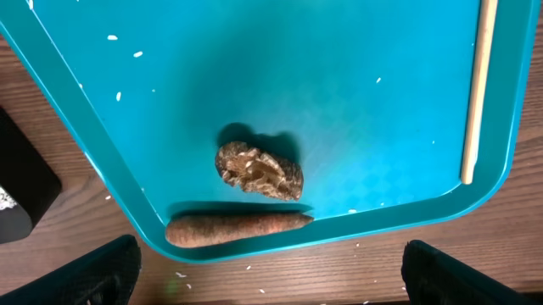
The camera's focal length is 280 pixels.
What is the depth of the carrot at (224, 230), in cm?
23.9
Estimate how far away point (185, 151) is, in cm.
21.7
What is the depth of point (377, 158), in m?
0.216
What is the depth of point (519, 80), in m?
0.171
